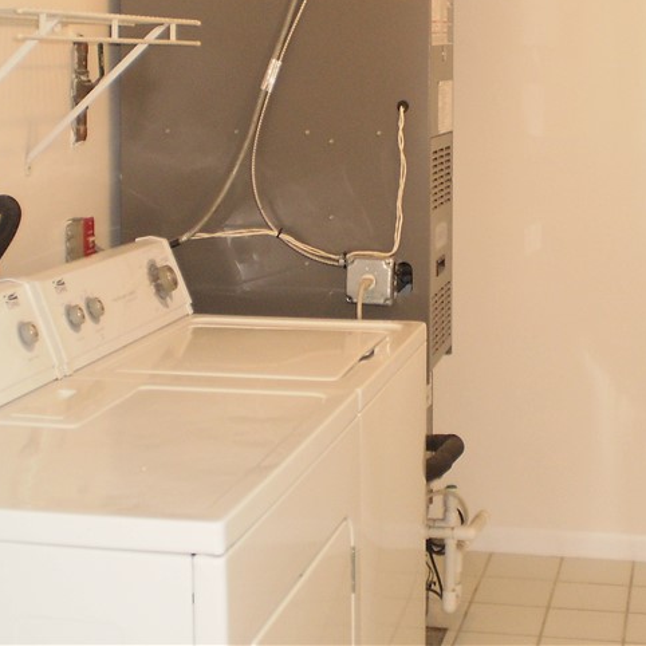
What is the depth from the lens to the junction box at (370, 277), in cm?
320.0
